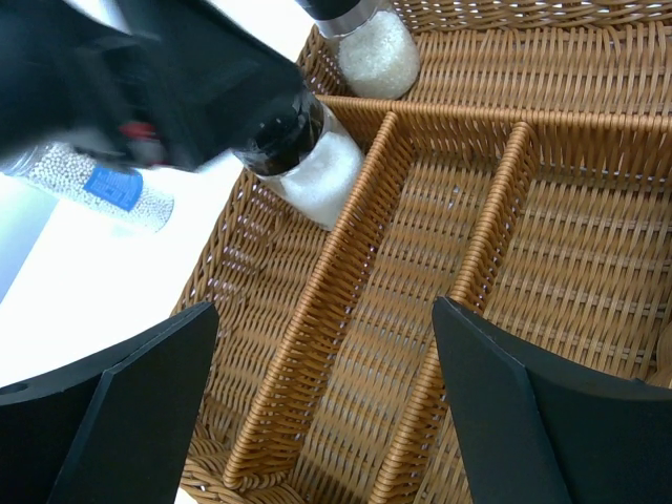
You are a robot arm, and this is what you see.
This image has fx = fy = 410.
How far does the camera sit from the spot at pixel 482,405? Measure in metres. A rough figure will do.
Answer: roughly 0.10 metres
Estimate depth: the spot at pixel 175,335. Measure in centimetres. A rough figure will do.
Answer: roughly 11 centimetres
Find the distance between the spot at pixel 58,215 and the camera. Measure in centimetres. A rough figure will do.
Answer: roughly 57 centimetres
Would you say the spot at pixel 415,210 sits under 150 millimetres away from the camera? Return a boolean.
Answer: false
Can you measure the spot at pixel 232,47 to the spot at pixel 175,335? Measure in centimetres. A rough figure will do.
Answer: roughly 12 centimetres
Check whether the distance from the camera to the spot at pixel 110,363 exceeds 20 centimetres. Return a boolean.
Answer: false
